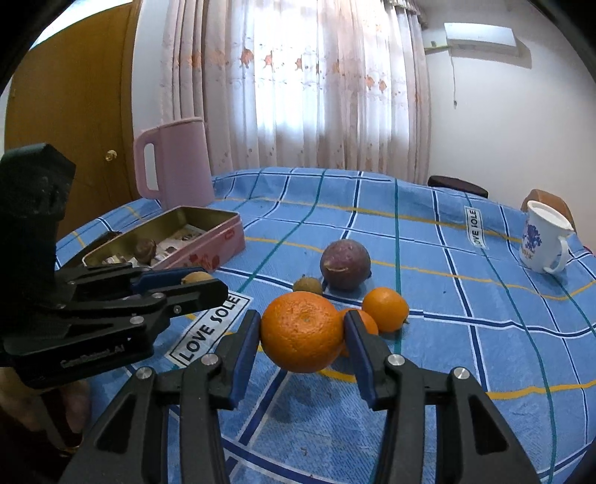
Treating the picture as a map oriented with north at the top, which is further south: the purple passion fruit at (345, 264) or the pink jug? the purple passion fruit
After mirroring the image left-to-right, would the purple passion fruit at (345, 264) sit to the left or right of the pink jug? left
A tray lid slides in from the camera's right side. Which is hidden first: the pink jug or the purple passion fruit at (345, 264)? the purple passion fruit
Advising a photographer using on-camera flash on two matching objects: which risks being overexposed, the purple passion fruit at (345, 264) or the pink jug? the purple passion fruit
